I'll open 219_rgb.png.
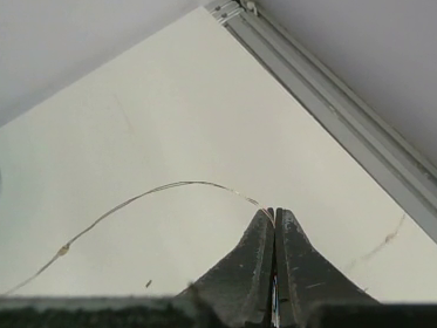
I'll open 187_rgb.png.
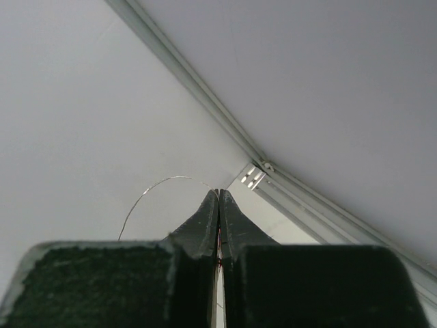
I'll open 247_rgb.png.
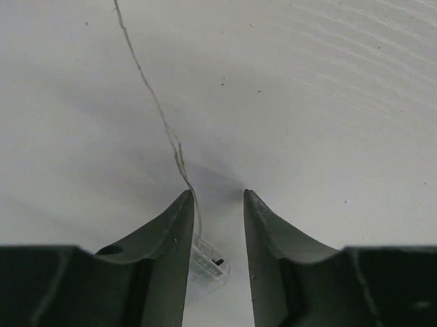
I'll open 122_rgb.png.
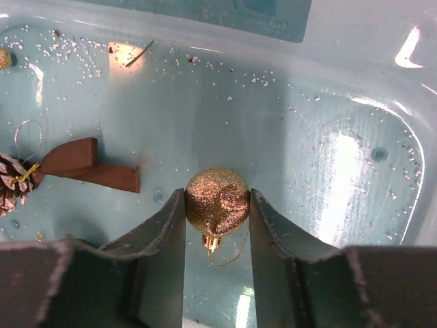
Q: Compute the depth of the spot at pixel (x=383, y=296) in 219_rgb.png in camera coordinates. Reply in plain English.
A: About 455 mm.
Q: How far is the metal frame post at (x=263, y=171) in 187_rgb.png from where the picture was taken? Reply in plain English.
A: The camera is 727 mm from the metal frame post at (x=263, y=171) in 187_rgb.png.
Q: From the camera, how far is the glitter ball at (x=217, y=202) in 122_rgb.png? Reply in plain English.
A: 133 mm from the camera.
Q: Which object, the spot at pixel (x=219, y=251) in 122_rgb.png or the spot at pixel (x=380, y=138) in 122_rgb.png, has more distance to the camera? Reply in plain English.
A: The spot at pixel (x=219, y=251) in 122_rgb.png, I'd say.
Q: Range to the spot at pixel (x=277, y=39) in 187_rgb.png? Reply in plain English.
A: That's 236 mm.
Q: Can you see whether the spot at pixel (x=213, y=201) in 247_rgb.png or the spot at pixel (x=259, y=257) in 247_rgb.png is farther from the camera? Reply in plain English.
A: The spot at pixel (x=213, y=201) in 247_rgb.png lies farther out.
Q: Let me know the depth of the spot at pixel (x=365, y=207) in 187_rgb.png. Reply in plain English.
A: 449 mm from the camera.
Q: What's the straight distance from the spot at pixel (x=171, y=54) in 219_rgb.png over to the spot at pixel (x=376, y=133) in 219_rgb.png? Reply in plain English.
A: Looks like 389 mm.
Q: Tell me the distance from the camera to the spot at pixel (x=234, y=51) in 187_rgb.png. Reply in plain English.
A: The spot at pixel (x=234, y=51) in 187_rgb.png sits about 320 mm away.
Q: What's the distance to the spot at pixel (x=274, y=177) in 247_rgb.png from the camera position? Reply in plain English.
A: I'd say 147 mm.
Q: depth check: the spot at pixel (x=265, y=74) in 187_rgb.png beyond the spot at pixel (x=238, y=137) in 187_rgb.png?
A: No
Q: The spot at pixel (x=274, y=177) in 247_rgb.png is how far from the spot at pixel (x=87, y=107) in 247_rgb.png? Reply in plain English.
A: It comes to 108 mm.
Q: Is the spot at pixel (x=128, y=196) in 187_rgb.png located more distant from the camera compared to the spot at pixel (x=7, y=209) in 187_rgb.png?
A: Yes
